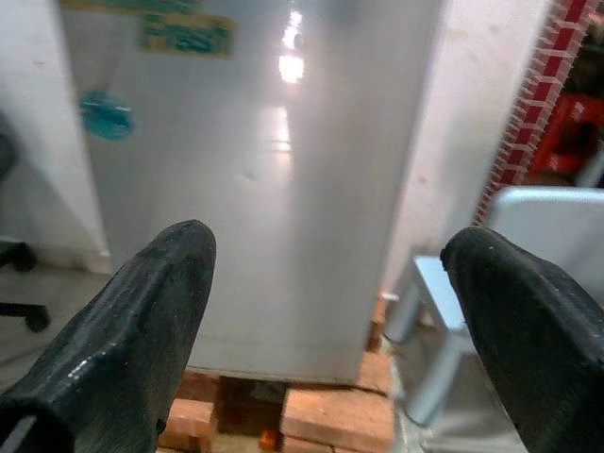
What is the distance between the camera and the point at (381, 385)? 75.7 cm
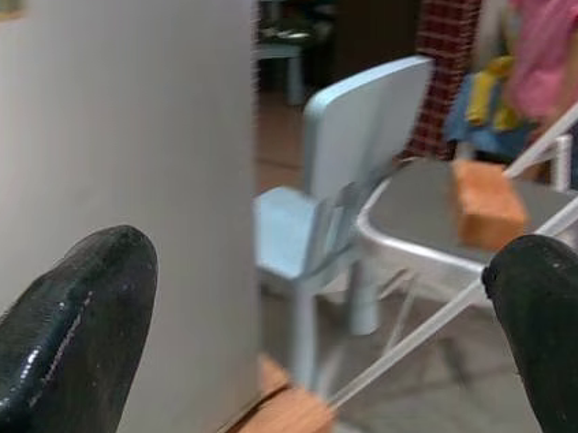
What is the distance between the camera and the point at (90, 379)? 7.2 cm
